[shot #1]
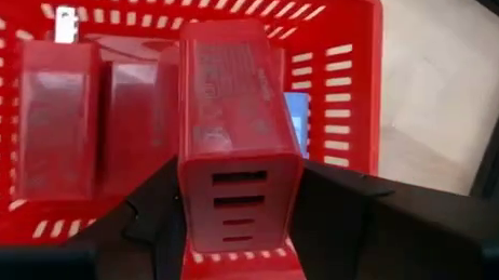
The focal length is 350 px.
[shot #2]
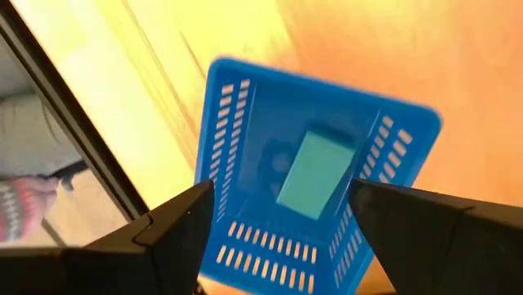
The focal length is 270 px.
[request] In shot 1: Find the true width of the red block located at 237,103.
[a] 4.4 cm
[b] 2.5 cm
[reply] [b] 2.5 cm
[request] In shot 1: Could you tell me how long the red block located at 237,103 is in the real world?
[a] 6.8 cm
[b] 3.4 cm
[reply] [a] 6.8 cm
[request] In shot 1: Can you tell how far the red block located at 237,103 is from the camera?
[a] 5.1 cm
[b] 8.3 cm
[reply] [b] 8.3 cm
